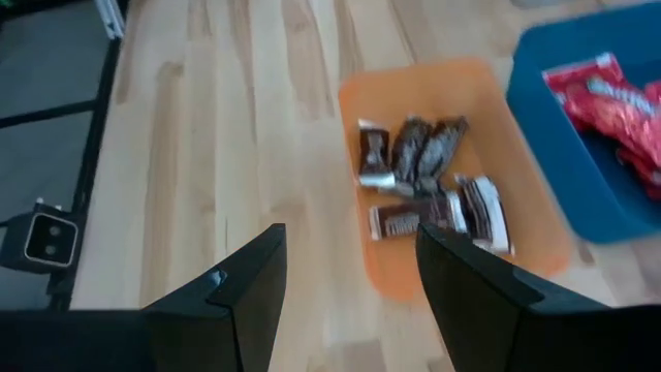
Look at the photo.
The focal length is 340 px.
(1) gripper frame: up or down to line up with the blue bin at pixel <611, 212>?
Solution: In the gripper's frame, pointing straight at the blue bin at pixel <611, 212> requires the gripper to move down.
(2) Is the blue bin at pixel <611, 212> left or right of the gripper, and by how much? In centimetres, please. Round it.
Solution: Something like 17 centimetres right.
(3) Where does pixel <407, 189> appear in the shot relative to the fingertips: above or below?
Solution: In the shot, pixel <407, 189> is above the fingertips.
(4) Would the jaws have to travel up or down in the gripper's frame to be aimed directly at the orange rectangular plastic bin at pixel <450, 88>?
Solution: In the tool frame, the vertical direction toward the orange rectangular plastic bin at pixel <450, 88> is up.
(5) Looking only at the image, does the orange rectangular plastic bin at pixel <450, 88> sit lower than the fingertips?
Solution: No.
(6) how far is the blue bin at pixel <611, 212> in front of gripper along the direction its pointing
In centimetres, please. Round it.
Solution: That'd be 10 centimetres.
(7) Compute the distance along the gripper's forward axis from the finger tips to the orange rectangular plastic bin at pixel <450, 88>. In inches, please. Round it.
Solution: The orange rectangular plastic bin at pixel <450, 88>: 9 inches.
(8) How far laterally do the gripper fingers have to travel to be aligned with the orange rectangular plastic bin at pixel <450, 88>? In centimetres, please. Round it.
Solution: 10 centimetres right, more or less.
